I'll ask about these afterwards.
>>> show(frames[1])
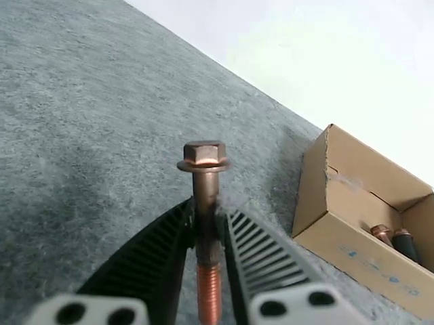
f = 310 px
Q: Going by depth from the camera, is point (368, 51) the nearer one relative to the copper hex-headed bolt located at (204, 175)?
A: No
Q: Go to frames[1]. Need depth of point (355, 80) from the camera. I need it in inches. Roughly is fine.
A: Approximately 16 in
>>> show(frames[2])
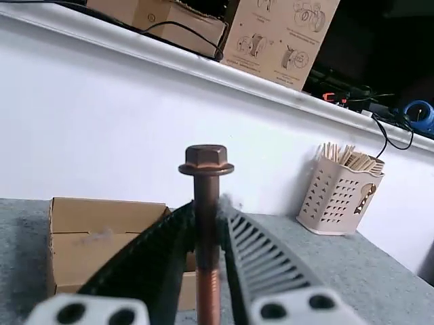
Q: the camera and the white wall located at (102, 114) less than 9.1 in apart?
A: No
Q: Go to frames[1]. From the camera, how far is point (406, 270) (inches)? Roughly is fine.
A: Approximately 10 in
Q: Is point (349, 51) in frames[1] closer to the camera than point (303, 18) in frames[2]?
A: Yes
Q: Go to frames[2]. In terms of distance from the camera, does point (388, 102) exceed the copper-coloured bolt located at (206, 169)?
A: Yes
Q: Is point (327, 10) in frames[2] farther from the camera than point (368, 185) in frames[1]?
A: Yes
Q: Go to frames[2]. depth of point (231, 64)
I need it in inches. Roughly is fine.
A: Approximately 25 in
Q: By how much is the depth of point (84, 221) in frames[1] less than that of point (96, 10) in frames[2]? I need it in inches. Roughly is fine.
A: 10 in
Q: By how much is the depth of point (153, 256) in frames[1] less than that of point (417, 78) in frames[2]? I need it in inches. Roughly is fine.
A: 39 in
